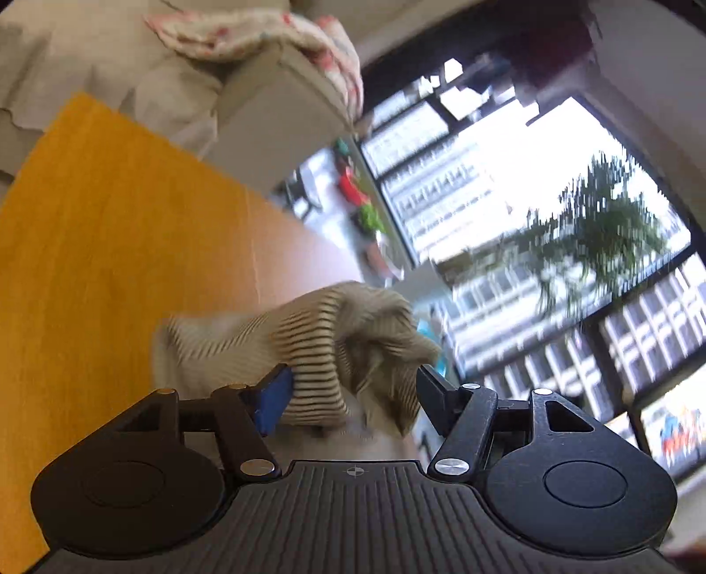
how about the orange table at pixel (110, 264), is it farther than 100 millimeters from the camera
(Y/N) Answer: Y
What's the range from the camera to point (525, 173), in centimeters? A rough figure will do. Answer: Around 217 centimeters.
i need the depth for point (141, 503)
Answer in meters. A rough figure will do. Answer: About 0.04 meters from the camera.
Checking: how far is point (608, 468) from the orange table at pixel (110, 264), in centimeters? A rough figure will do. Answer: Looks like 28 centimeters.
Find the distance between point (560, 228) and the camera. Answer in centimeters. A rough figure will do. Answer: About 171 centimeters.
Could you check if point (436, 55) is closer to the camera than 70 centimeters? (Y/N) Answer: N
